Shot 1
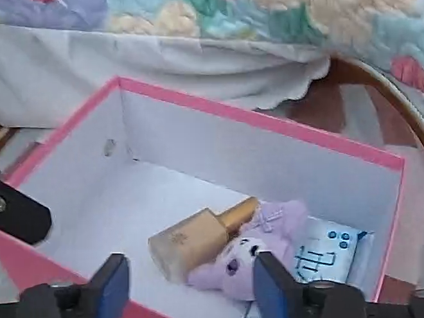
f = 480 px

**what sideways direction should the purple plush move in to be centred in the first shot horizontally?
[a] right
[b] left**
b

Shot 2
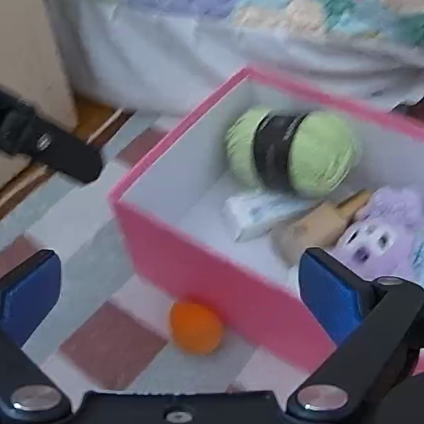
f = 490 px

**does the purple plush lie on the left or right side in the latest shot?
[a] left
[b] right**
b

